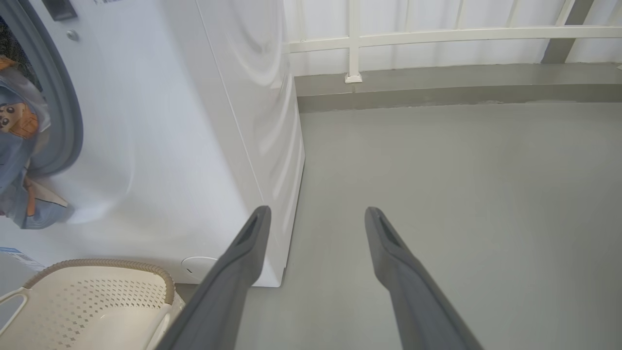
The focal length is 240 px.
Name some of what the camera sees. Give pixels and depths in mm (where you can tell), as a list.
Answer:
- clothes (19, 146)
- white railing (437, 33): 928 mm

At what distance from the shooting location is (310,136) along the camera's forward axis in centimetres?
89.3

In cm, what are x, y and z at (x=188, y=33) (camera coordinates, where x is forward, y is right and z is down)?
(19.0, -9.7, -12.7)

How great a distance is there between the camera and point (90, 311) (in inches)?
18.07

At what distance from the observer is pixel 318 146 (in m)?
0.839

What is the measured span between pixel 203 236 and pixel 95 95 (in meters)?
0.207

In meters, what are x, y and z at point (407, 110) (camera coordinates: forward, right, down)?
(0.960, 0.396, -0.329)

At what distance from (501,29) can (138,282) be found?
4.581 ft

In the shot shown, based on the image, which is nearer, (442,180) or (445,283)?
(445,283)

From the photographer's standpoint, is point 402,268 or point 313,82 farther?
point 313,82

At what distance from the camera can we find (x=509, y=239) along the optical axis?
0.489 m

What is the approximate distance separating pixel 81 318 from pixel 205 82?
546 mm

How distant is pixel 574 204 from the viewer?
1.739 ft

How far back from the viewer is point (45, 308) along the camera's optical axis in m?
0.396

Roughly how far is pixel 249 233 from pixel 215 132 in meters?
0.175

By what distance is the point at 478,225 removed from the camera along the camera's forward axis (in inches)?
20.68

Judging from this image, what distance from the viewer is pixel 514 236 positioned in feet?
1.615
